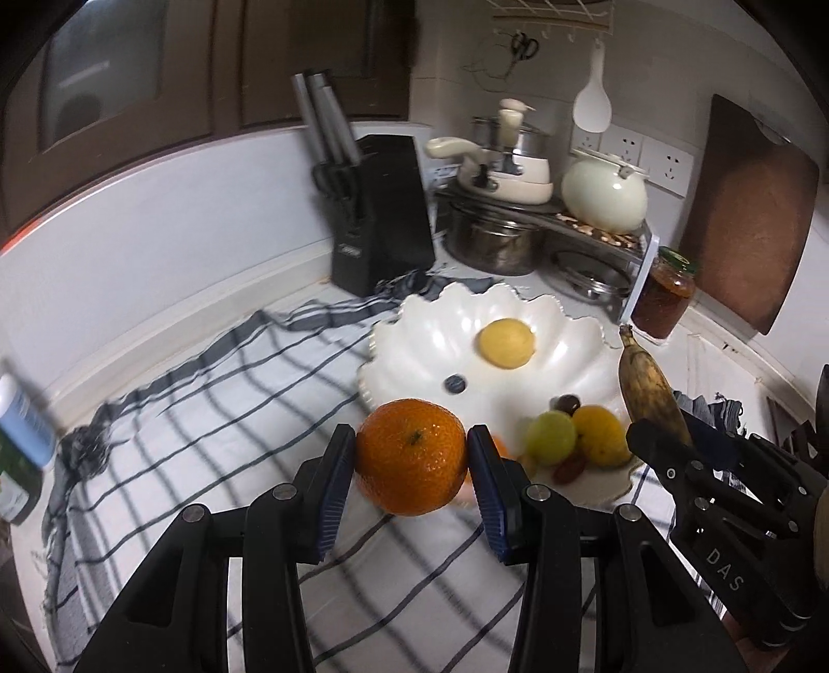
Move the white scalloped bowl at (570, 332), not the camera: which way, horizontally, gets it centred in the image? Return JSON.
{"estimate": "left"}
Taking the black knife block at (384, 218) as the reference point, is the cream kettle to the right or to the left in the picture? Return JSON.
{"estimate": "right"}
If you use the yellow-orange fruit at (601, 435) as a reference, is the blueberry on the left or the right in the photo? Return JSON.
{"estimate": "left"}
If the striped cloth at (208, 414) were picked up and set down at the blueberry, which way would it have moved across the image: left or right? Return JSON.
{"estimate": "right"}
